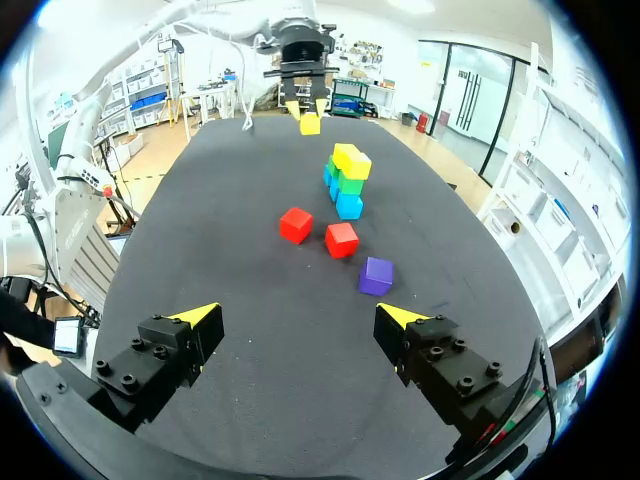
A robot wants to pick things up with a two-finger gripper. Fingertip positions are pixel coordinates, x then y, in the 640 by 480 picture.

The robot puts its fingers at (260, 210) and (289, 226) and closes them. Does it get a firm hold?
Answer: No

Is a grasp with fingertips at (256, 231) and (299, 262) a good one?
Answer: No

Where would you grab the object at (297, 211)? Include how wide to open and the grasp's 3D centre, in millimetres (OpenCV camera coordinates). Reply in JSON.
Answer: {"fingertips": [[271, 220], [315, 247]], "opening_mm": 73, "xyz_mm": [-19, 0, 269]}

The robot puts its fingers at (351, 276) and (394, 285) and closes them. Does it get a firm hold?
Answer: Yes

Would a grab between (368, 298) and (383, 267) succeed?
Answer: Yes

